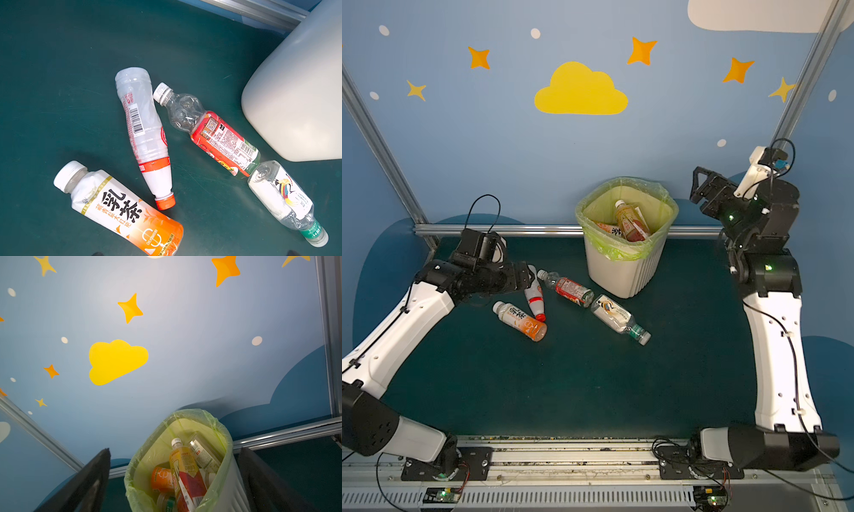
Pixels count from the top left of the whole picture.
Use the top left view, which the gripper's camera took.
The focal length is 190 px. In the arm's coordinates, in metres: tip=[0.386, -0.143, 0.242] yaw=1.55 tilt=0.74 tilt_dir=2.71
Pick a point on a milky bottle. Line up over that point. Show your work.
Milky bottle: pixel (144, 137)
Going straight down, the gripper lands at: (148, 211)
Offset right in the picture ≈ -0.011 m
Offset up in the picture ≈ 0.099 m
Picture right, in the arm's axes = (cos(yaw), sin(yaw)) = (cos(1.55), sin(1.55)) = (0.021, 1.000)
Picture up, in the arm's axes = (-sin(yaw), cos(yaw)) = (-1.000, 0.021)
Move = offset right × picture right + offset up × picture up = -0.011 × (0.021, 1.000) + 0.099 × (-1.000, 0.021) = (-0.099, -0.009) m
Target = tip + move = (0.386, -0.143) + (-0.099, -0.009) = (0.287, -0.152) m
Distance to move = √((-0.099)² + (-0.009)²) = 0.099 m
Already lined up (within 0.02 m)? 0.099 ≥ 0.02, so no
